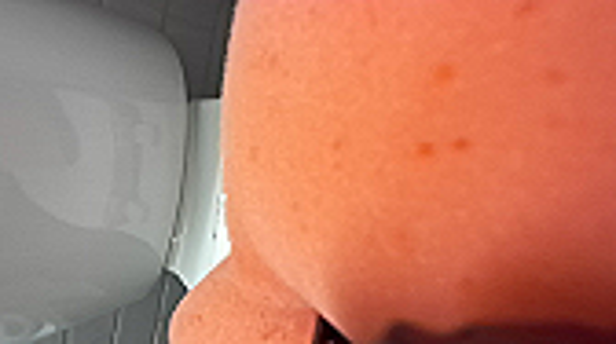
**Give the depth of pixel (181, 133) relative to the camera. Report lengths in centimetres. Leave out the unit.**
37.2

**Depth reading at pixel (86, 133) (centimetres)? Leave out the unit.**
31.7

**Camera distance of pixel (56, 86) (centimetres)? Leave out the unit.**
30.0

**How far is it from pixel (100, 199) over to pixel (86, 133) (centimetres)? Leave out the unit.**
6.9

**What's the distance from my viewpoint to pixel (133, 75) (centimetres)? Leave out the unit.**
34.6

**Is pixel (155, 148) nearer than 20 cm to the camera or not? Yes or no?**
No

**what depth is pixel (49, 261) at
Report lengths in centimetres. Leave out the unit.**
32.7

